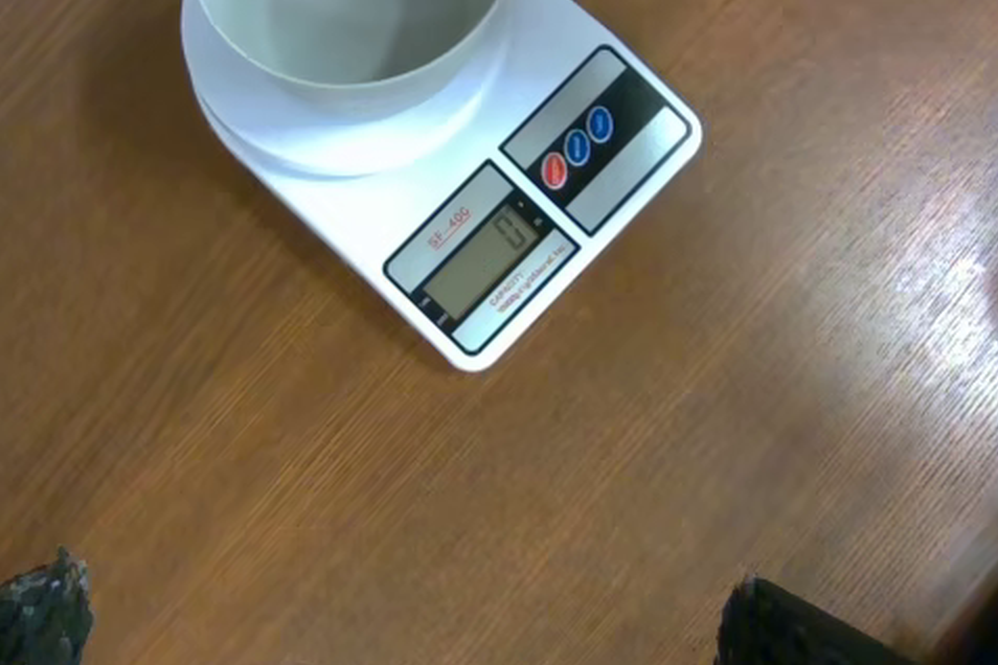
Input: The gripper should point straight at the scale near (584,136). How far must it move in each in-plane direction?
Options: 7.4 cm to the left; 3.3 cm down | 7.4 cm to the left; 3.3 cm up | 7.4 cm to the right; 3.3 cm up | 7.4 cm to the right; 3.3 cm down
Output: 7.4 cm to the right; 3.3 cm up
Input: Please estimate how far the scale near (584,136) lies ahead of the gripper tips along its pointing axis.
Options: 23.9 cm | 11.2 cm | 5.2 cm
Output: 23.9 cm
